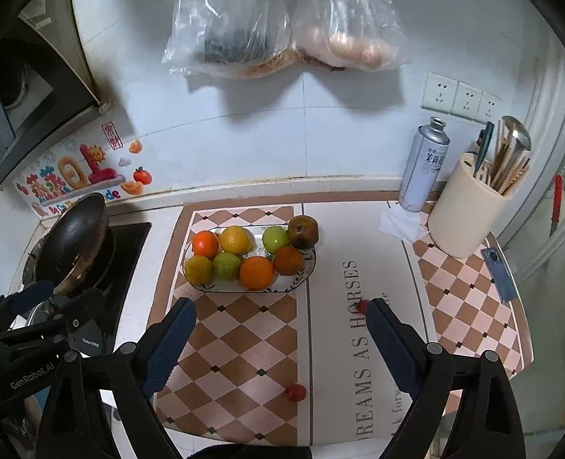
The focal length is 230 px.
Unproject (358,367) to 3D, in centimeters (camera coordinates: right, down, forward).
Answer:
(13.2, 23.4, 32.6)

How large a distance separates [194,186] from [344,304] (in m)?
0.481

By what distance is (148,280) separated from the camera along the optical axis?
46.9 centimetres

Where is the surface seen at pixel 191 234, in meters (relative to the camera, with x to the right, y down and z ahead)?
(-0.230, 0.011, 0.546)

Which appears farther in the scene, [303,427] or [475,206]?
[475,206]

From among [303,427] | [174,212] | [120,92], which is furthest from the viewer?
[174,212]

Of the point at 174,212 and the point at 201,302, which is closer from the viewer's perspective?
the point at 201,302

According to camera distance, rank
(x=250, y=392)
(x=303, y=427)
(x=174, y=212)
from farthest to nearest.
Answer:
(x=174, y=212)
(x=250, y=392)
(x=303, y=427)

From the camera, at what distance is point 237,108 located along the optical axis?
0.424 meters

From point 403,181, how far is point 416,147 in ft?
0.378

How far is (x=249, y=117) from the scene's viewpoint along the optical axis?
1.454 feet

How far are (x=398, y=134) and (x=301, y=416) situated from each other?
611 millimetres

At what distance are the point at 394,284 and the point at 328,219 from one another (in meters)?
0.217

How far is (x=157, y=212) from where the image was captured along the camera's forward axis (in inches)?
24.19

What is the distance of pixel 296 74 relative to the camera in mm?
367

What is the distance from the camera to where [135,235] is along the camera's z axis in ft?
1.833

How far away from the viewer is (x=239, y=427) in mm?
270

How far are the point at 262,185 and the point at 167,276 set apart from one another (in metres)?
0.326

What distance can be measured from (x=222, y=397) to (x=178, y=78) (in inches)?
23.91

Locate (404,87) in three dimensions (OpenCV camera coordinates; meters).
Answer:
(0.258, -0.302, 0.365)

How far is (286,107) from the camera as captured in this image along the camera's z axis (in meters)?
0.427

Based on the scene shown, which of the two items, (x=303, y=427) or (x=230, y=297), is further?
(x=230, y=297)

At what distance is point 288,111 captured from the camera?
433mm
